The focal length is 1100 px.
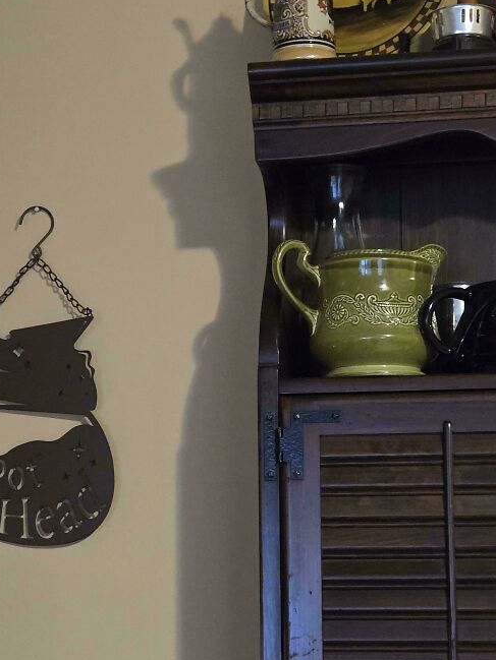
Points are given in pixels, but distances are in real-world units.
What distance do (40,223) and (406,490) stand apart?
816 mm

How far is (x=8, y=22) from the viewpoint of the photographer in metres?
1.93

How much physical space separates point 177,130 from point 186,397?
446mm

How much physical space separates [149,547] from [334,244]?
0.57 m

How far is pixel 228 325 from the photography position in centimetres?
178

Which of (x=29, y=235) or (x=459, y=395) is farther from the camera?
(x=29, y=235)

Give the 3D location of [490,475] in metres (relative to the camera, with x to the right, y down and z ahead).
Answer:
(0.31, 0.19, 1.40)

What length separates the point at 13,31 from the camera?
1925mm

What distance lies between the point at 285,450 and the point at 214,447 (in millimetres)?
336

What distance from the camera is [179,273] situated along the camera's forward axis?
1809 mm

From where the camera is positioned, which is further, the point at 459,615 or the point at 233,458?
the point at 233,458

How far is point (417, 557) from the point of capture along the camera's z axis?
1.40 meters

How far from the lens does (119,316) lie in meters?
1.82

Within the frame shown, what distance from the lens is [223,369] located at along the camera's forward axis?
1.77 meters

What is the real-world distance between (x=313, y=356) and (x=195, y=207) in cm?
38

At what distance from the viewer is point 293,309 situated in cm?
161

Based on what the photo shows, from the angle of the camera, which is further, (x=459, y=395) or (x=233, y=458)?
(x=233, y=458)

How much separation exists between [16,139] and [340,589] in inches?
38.3

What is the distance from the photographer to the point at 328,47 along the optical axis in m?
1.54

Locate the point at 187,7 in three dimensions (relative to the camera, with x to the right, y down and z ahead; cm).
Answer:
(-10, -54, 187)

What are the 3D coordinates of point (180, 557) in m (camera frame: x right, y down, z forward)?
(-0.11, 0.36, 1.73)
